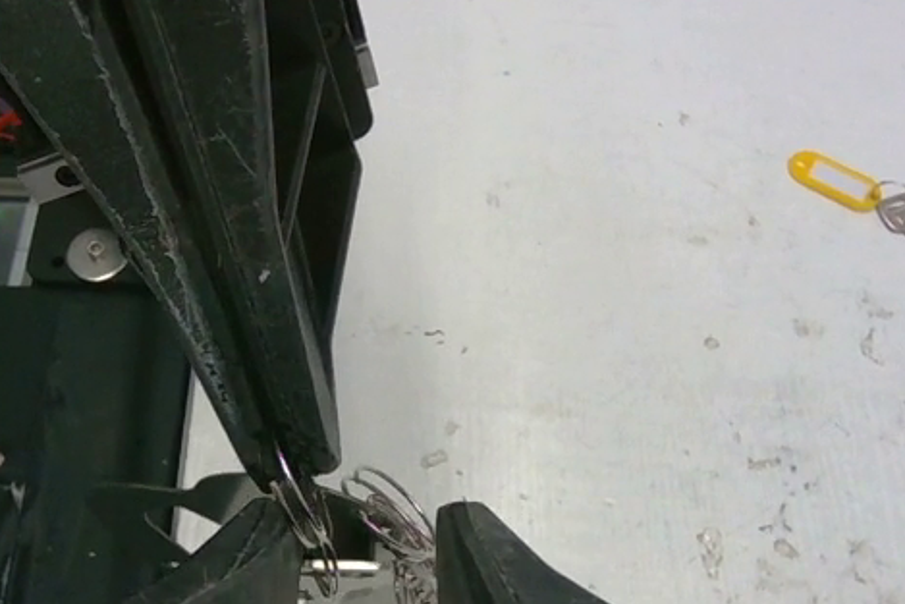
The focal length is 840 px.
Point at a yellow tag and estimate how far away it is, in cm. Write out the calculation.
Position in the image: (846, 186)
Opposite edges: (790, 158), (878, 202)
Span in pixels = sqrt((878 - 790)^2 + (202 - 158)^2) = 98 px
Actual span ≈ 5.0 cm
Depth = focal length * actual span / span in pixels = 840 * 5.0 / 98 = 42.9 cm
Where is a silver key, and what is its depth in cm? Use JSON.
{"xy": [902, 211], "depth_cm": 42.8}
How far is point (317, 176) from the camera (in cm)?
17.1
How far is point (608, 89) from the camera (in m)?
0.456
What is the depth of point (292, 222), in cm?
15.3
